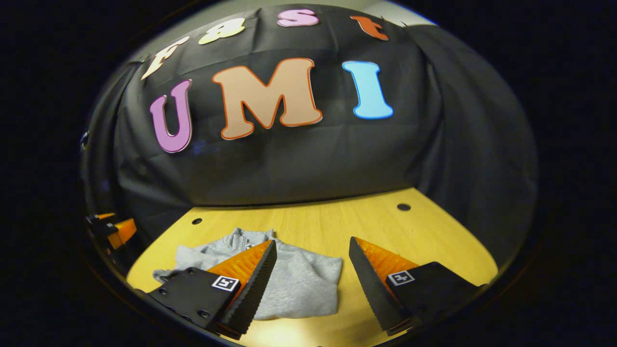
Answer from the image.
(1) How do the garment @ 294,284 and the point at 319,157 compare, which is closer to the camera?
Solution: garment @ 294,284
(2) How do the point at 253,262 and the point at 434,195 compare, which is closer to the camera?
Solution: point at 253,262
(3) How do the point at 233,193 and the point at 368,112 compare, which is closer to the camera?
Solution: point at 368,112
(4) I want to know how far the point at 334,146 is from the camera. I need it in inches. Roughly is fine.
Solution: 18
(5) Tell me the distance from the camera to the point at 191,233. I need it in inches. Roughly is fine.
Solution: 18
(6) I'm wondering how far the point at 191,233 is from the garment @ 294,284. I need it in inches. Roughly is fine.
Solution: 19
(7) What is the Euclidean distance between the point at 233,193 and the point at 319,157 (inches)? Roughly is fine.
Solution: 13
